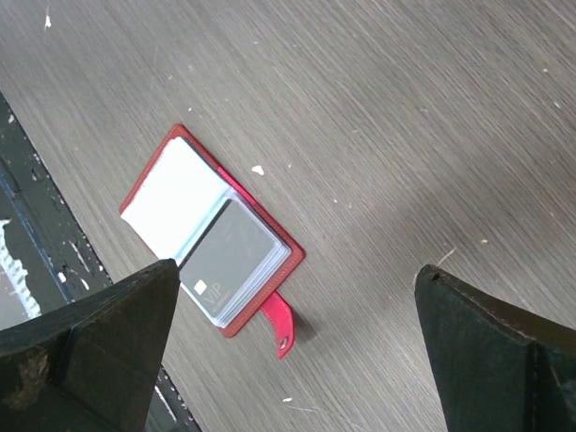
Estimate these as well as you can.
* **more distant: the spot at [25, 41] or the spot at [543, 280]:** the spot at [25, 41]
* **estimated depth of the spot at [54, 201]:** 42.5 centimetres
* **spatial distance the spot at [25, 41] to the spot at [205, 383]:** 38.7 centimetres
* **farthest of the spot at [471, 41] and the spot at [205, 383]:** the spot at [205, 383]
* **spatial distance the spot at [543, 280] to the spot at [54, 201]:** 44.1 centimetres
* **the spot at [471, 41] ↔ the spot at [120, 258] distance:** 34.1 centimetres
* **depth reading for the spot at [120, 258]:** 39.0 centimetres
